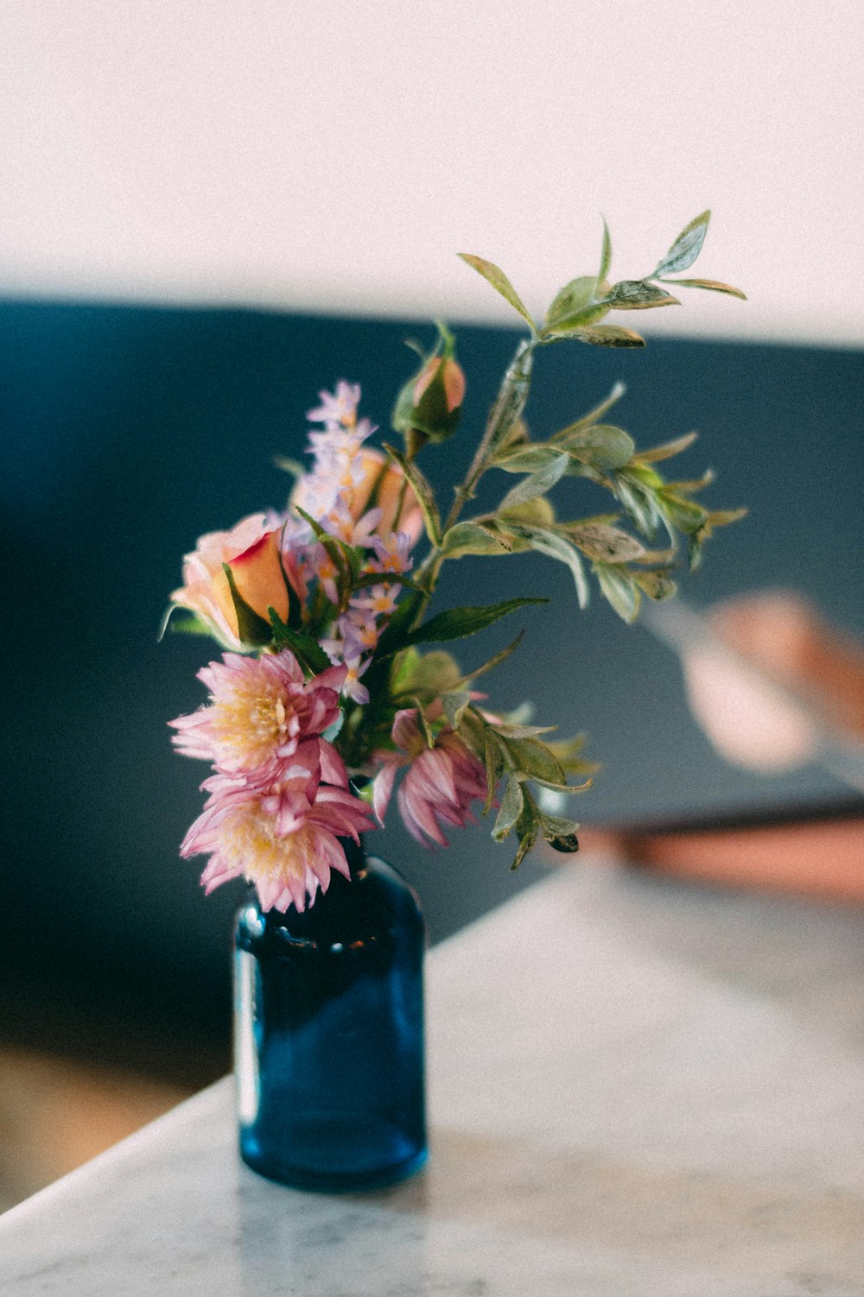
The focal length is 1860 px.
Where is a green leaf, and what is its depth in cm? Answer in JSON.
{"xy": [465, 622], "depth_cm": 57.6}
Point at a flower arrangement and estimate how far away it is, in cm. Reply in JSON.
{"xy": [371, 601], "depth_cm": 57.5}
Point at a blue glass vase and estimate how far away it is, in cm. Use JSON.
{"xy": [333, 1034], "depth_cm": 59.1}
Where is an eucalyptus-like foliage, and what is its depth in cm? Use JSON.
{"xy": [574, 544], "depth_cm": 58.7}
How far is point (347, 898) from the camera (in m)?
0.592
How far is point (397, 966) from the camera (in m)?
0.597
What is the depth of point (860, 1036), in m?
0.732
